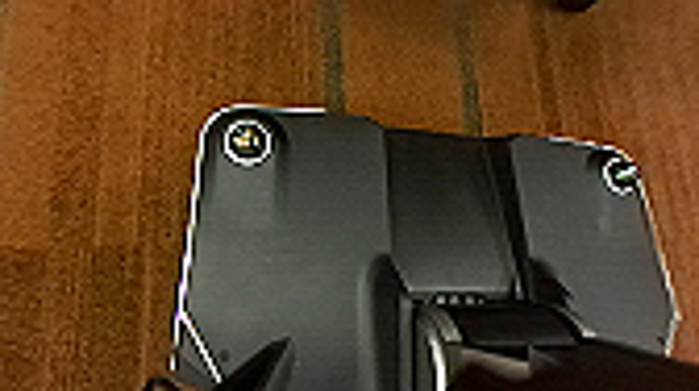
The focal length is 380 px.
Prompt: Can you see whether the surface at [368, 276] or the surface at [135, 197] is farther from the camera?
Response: surface at [135, 197]

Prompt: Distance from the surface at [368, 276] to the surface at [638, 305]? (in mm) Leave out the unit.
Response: 385

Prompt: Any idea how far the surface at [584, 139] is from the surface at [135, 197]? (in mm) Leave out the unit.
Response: 1009

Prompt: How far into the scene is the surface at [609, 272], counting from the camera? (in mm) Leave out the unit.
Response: 514

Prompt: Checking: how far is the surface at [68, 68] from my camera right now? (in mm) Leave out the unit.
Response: 685

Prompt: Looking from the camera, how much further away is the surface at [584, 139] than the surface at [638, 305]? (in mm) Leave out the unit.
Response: 424

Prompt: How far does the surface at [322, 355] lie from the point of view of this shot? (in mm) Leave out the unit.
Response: 409

